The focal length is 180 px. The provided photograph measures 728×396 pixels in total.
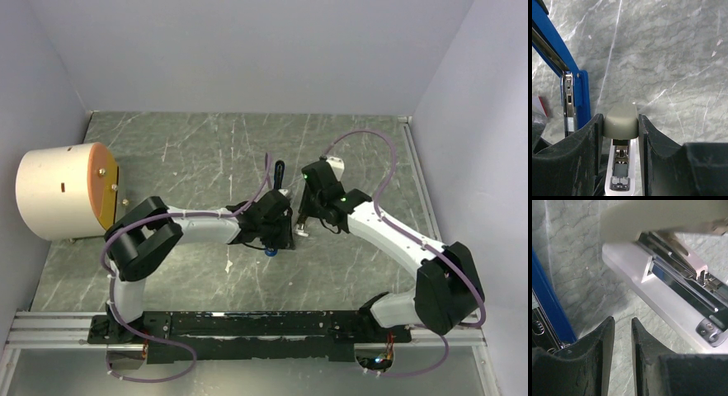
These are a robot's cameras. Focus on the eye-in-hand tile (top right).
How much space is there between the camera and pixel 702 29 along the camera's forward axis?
213 mm

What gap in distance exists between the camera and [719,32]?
21.0 cm

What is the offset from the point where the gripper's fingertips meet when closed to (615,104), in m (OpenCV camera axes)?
(-0.013, -0.009, 0.101)

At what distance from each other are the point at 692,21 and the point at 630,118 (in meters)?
0.153

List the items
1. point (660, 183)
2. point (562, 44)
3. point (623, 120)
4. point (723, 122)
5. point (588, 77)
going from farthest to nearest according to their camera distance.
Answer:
point (588, 77) > point (723, 122) > point (562, 44) > point (623, 120) > point (660, 183)

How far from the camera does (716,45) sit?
8.40 inches

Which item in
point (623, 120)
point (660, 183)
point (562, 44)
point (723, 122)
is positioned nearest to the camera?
point (660, 183)

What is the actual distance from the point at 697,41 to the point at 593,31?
135 mm

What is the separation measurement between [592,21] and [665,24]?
9.7 cm

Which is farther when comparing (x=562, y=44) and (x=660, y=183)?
(x=562, y=44)

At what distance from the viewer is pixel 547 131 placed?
0.278 m

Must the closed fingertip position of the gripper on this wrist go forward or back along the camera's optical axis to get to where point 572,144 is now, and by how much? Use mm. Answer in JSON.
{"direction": "back", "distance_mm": 65}

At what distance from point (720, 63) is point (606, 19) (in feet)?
0.508

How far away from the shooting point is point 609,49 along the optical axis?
23.8 cm

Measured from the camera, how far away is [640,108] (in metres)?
0.244

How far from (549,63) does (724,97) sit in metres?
0.216

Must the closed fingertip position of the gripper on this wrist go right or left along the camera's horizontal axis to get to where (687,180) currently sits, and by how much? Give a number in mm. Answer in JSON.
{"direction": "right", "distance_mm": 21}

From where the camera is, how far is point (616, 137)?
5.43 inches

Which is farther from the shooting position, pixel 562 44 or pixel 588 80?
pixel 588 80

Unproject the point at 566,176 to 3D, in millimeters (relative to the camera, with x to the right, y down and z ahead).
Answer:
(-23, 28, 62)

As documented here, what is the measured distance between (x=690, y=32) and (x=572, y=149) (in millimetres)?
199

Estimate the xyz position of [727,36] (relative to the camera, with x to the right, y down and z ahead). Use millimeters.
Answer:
(116, -73, 210)

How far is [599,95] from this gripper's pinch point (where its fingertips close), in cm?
11.1

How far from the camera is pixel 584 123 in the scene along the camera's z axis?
0.833ft

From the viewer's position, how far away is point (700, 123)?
0.233m

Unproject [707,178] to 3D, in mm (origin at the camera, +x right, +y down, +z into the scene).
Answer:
(14, 15, 32)

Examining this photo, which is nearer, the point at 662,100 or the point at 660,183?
the point at 660,183
